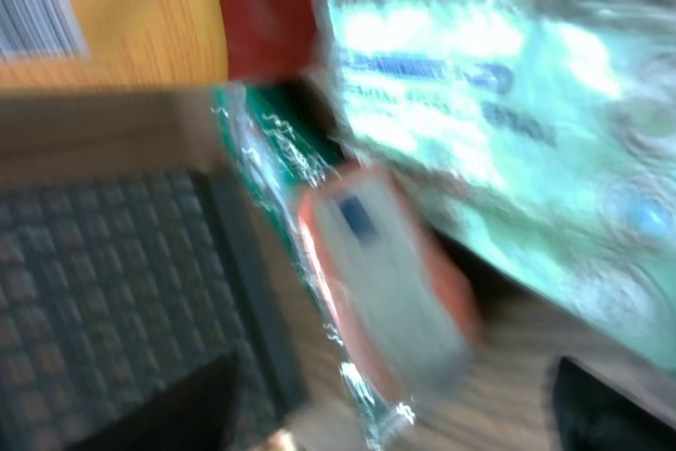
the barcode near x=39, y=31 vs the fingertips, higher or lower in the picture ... higher
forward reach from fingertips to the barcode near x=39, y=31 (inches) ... 1.9
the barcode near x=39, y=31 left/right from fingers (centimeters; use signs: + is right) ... -9.7
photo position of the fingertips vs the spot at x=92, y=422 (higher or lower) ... higher
